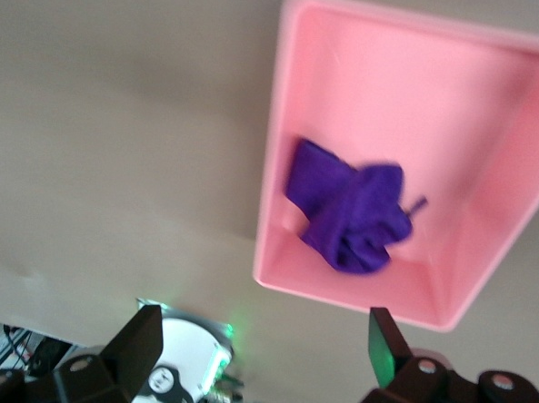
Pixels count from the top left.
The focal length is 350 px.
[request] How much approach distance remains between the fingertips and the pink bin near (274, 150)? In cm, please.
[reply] 17.1
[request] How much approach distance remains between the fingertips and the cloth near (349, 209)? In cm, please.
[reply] 26.3
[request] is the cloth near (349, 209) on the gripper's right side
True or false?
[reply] True.
